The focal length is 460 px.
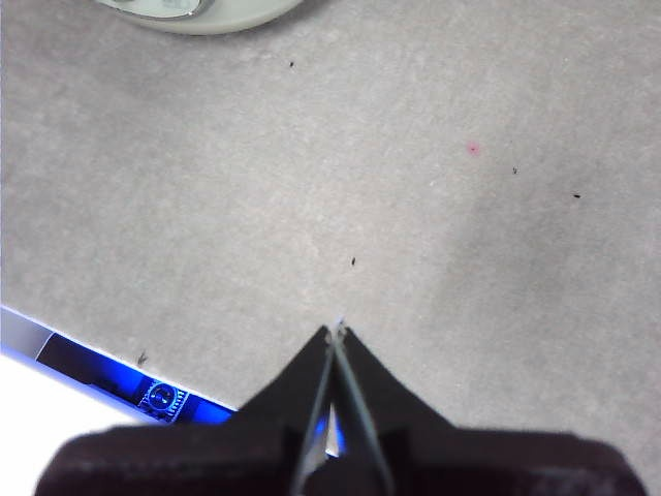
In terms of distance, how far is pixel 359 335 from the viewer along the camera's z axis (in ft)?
1.119

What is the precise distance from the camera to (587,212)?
1.216ft

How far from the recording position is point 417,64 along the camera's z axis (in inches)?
15.07

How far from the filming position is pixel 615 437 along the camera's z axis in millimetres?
341

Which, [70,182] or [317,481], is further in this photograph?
[70,182]

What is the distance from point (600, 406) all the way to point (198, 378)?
0.292 meters

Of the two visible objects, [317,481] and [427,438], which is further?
[317,481]

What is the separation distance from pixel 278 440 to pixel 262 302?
28.9cm

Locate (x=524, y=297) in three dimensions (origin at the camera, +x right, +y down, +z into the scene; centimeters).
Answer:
(14.1, 3.8, 35.4)

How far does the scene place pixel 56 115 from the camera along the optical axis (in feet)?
1.149

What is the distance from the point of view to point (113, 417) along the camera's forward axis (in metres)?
0.316

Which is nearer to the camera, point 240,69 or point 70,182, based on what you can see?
point 70,182

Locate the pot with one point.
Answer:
(197, 13)

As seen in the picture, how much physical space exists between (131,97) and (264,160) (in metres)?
0.112

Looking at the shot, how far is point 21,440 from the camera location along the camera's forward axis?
307 mm

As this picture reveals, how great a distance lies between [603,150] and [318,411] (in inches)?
14.98

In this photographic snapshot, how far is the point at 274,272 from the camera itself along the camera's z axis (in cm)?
34.4

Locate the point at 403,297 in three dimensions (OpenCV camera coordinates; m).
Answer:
(0.048, 0.038, 0.348)

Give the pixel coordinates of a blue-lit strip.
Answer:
[156, 395]
